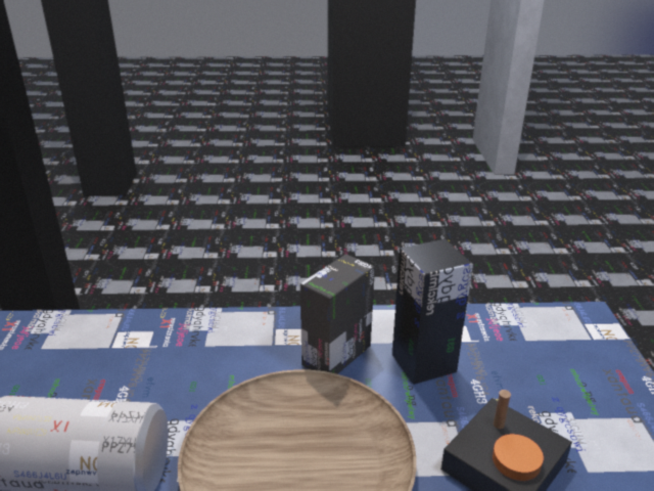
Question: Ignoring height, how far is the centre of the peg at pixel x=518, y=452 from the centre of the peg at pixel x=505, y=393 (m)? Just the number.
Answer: 0.04

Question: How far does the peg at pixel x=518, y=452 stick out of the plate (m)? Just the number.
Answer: 0.01

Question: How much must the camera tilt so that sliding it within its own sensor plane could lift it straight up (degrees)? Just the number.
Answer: 31

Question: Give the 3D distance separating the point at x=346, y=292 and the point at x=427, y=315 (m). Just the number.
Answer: 0.07

